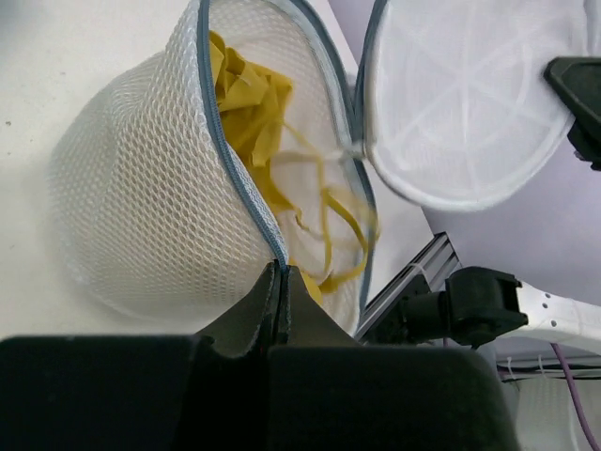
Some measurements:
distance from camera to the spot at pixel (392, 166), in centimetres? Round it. 22 cm
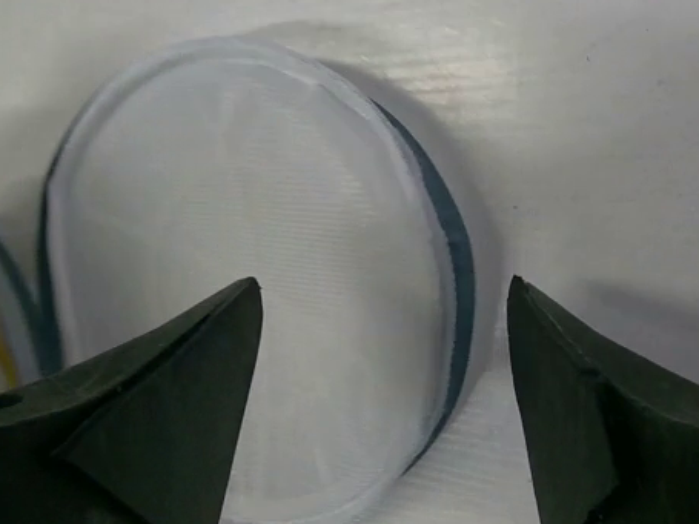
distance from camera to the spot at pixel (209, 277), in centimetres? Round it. 23 cm
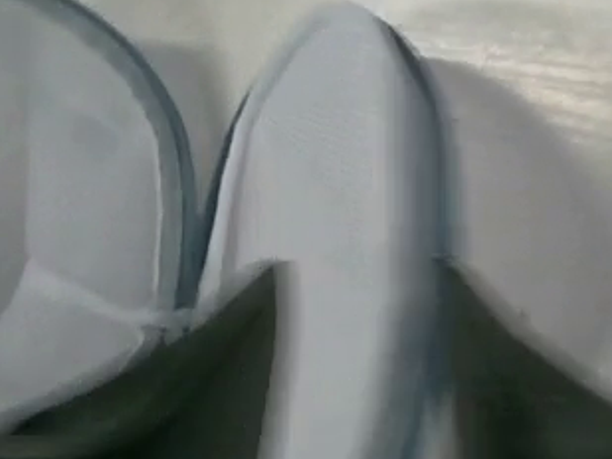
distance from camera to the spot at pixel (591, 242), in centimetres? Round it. 23 cm
